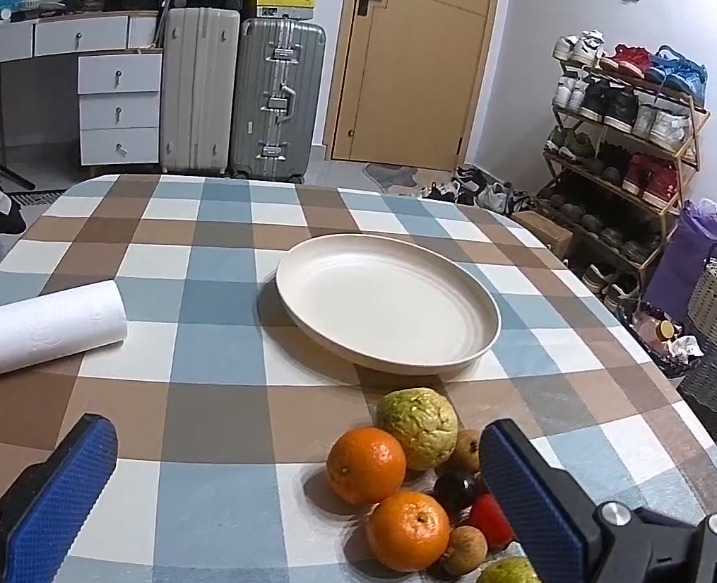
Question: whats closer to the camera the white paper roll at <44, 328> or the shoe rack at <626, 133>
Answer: The white paper roll is the nearer one.

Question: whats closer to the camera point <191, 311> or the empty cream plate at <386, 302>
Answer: Point <191, 311> is the nearer one.

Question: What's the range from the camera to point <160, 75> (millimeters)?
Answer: Maybe 1597mm.

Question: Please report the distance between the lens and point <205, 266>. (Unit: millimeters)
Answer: Around 436mm.

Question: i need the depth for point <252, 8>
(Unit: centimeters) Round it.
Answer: Maybe 168cm.

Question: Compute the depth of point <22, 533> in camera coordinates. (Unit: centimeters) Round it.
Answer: Roughly 5cm.

